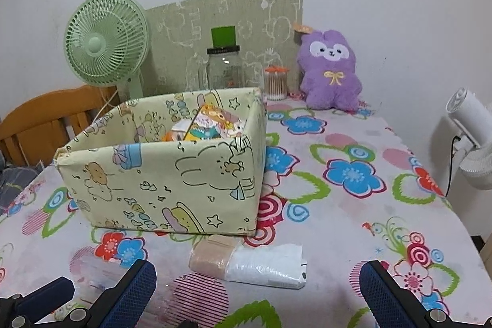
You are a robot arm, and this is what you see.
Perspective aside, which is smaller, the white plastic wrapper or the purple plush rabbit?
[A] the purple plush rabbit
[B] the white plastic wrapper
Answer: B
To put the white plastic wrapper at the purple plush rabbit, which way in the frame must it move? Choose up or down.
[A] up
[B] down
Answer: A
Across the image, toward the purple plush rabbit, which way does the pale yellow cartoon-print fabric box near column 175, row 177 need to go? Left or right?
[A] left
[B] right
Answer: B
In the image, is the pale yellow cartoon-print fabric box near column 175, row 177 down or up with respect to the purple plush rabbit?
[A] down
[B] up
Answer: A
The white plastic wrapper stays put; if you carried the purple plush rabbit there, would you move it right or left across the image?
[A] right
[B] left
Answer: B
